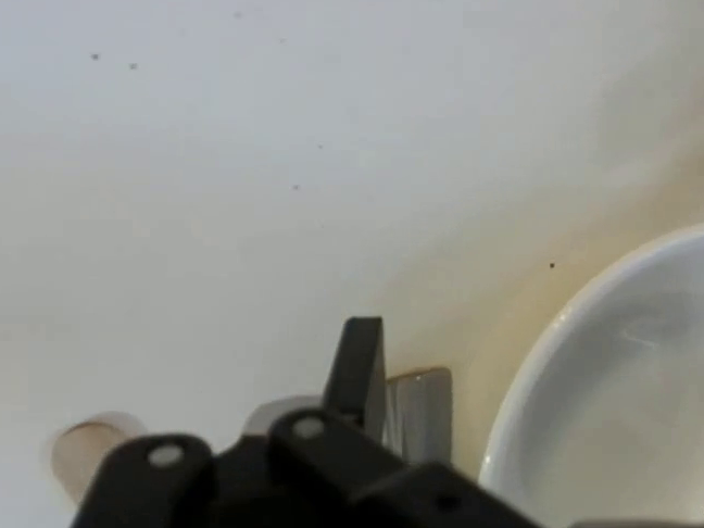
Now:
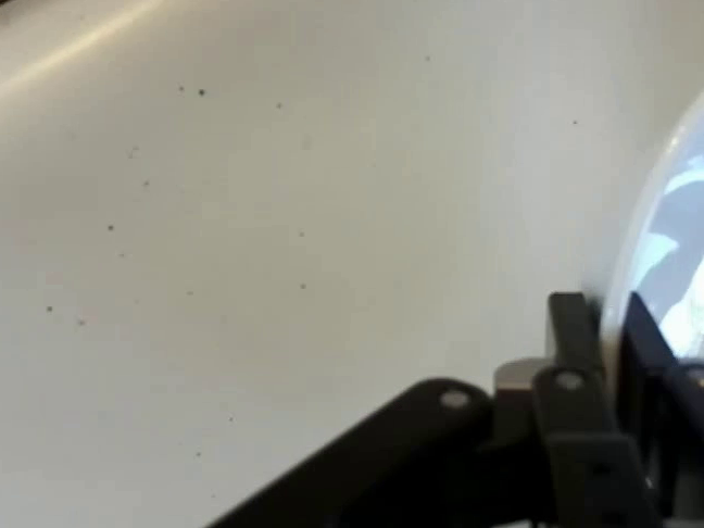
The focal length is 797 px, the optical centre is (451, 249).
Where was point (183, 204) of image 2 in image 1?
out of view
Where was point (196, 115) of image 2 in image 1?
out of view
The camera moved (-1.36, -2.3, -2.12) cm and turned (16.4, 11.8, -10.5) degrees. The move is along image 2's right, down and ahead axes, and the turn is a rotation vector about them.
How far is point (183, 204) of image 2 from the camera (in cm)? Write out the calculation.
In image 1: out of view, so can't triangulate
Estimated depth ~ 18.7 cm
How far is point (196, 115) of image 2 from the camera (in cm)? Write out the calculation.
In image 1: out of view, so can't triangulate
Estimated depth ~ 18.6 cm
